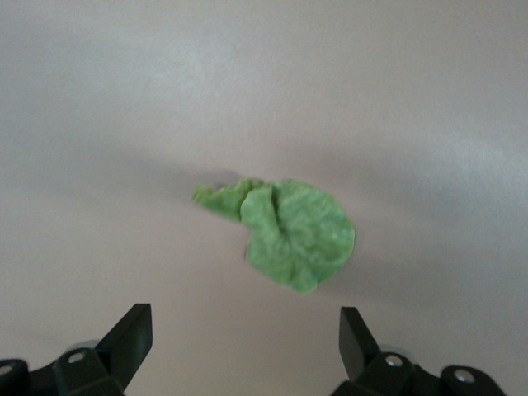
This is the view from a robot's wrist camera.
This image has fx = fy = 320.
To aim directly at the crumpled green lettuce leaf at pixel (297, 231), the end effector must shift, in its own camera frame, up.
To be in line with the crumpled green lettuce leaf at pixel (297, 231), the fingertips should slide 38 millimeters to the right.
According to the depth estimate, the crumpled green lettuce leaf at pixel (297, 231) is 293 millimeters from the camera.
